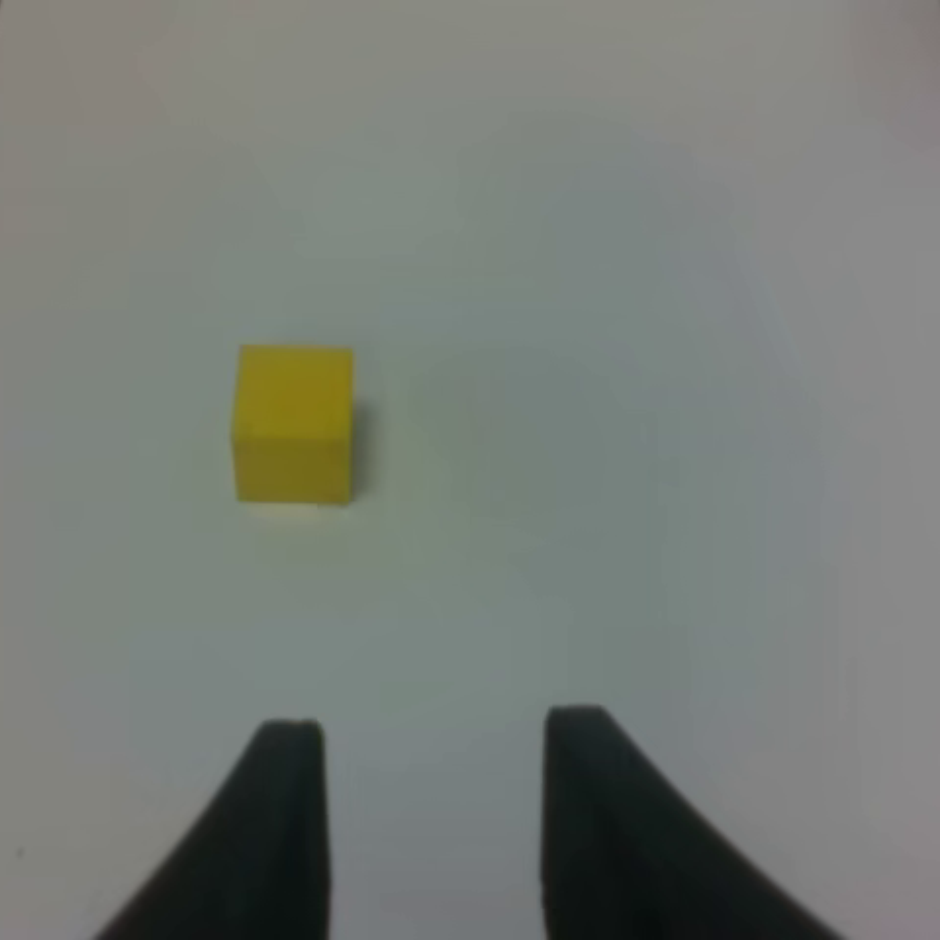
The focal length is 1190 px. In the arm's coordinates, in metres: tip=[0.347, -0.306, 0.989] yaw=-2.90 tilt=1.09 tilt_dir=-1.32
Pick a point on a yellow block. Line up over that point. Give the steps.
Yellow block: pixel (290, 422)
Where the gripper would land: below the picture
Gap right in the picture ~ -0.027 m
Gap up in the picture ~ 0.211 m
Picture right, in the arm's axes = (cos(yaw), sin(yaw)) = (cos(-2.90), sin(-2.90)) = (-0.971, -0.239)
Picture up, in the arm's axes = (-sin(yaw), cos(yaw)) = (0.239, -0.971)
Move = gap right * picture right + gap up * picture up = -0.027 * (-0.971, -0.239) + 0.211 * (0.239, -0.971) = (0.077, -0.198) m
Goal = tip + move = (0.347, -0.306) + (0.077, -0.198) = (0.424, -0.504) m
Length of the move = sqrt(0.077**2 + (-0.198)**2) = 0.212 m
Lined up already (within 0.02 m)? 0.212 >= 0.02, so no
